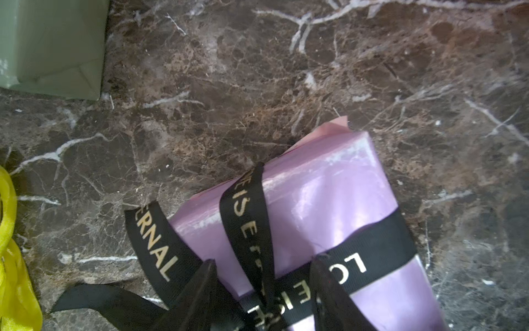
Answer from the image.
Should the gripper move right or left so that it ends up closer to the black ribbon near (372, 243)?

right

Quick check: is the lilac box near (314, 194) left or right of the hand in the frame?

right

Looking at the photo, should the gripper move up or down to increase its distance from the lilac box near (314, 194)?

down

